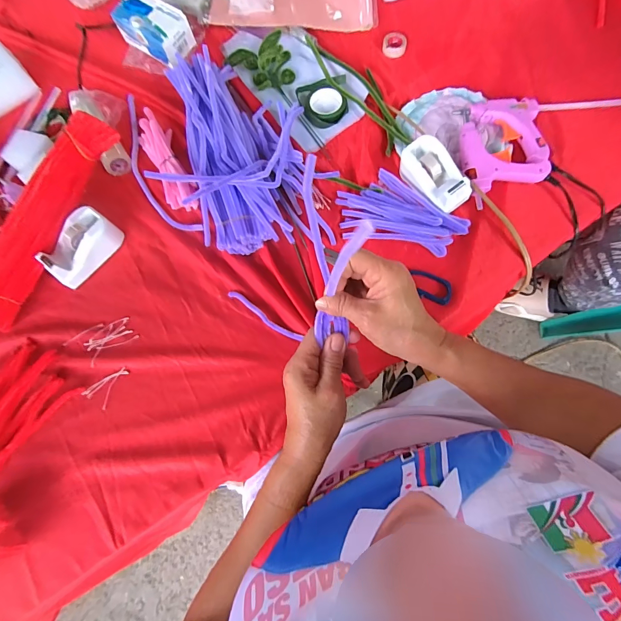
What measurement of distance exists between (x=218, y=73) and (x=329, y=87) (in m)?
0.167

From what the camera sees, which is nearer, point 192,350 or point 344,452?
point 344,452

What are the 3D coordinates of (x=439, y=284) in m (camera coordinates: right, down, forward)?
(0.170, -0.035, 0.449)

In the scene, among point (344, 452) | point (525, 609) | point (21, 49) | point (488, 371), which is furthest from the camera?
point (21, 49)

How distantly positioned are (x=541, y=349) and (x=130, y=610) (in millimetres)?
1288

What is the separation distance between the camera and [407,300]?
0.274 m

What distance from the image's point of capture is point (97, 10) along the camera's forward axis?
61.2 centimetres

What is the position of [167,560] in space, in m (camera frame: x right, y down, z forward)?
(-0.370, 0.645, 0.889)

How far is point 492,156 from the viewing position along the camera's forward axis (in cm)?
47.4

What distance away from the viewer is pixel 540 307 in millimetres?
901

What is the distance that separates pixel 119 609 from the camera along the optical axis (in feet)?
2.932

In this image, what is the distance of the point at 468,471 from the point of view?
0.202m

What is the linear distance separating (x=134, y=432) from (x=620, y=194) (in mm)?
750

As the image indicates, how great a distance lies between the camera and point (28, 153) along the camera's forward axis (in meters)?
0.486

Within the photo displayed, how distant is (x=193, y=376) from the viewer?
1.463 feet

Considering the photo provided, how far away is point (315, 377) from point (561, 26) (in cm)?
72.3

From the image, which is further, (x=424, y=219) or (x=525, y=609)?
(x=424, y=219)

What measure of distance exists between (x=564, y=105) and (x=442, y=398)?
1.636ft

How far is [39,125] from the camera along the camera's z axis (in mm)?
516

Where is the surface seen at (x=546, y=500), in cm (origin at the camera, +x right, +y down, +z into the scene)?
(12.0, 9.6, 17.3)

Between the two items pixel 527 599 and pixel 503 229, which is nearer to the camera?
pixel 527 599

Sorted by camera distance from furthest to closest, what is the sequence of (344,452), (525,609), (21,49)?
(21,49), (344,452), (525,609)

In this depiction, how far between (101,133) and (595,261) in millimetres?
738
